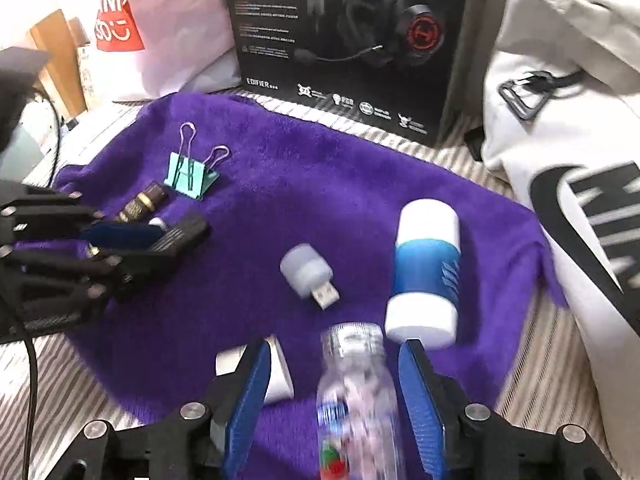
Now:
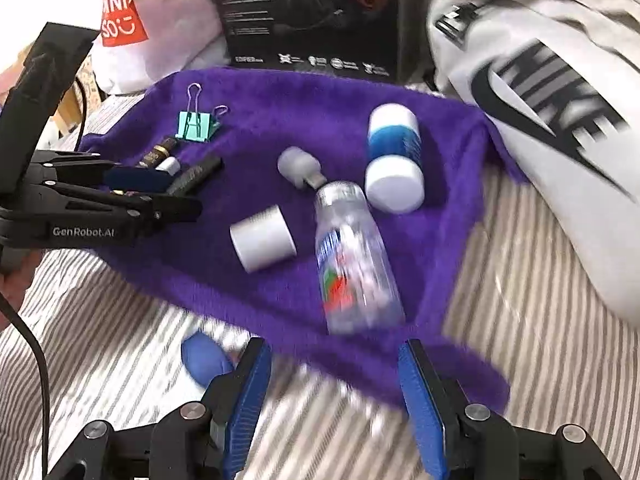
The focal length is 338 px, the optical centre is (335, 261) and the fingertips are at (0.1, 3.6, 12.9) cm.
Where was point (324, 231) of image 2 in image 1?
[329, 387]
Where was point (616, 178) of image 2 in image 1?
out of view
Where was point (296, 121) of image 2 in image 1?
[309, 187]
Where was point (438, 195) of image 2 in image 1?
[469, 322]
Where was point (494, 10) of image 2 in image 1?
[578, 92]
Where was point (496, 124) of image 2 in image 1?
[552, 246]
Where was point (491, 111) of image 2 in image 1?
[551, 229]
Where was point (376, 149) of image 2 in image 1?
[405, 270]
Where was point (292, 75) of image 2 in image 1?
[310, 126]
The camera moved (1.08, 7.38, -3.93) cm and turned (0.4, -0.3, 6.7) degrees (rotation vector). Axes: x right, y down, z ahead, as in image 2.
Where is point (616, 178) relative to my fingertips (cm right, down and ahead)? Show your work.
Same point in image 1: out of view, so can't triangulate
Depth by eye ~ 12.7 cm
Right of the camera ~ 14.7 cm
Down from the camera ~ -4.4 cm
From the fingertips = (right, down, depth) - fingertips = (14.7, -4.4, 12.7) - (0.1, 3.6, 12.9) = (14.6, -8.0, -0.2) cm
Between the fingers? no
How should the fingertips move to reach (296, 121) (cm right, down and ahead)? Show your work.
Same point in image 1: (309, 187)
Lens distortion: too large to triangulate
Depth by eye ~ 27.4 cm
Right of the camera ~ -3.4 cm
Down from the camera ~ -12.1 cm
From the fingertips = (right, down, depth) - fingertips = (-3.4, -12.1, 27.4) - (0.1, 3.6, 12.9) = (-3.5, -15.7, 14.5) cm
Between the fingers? no
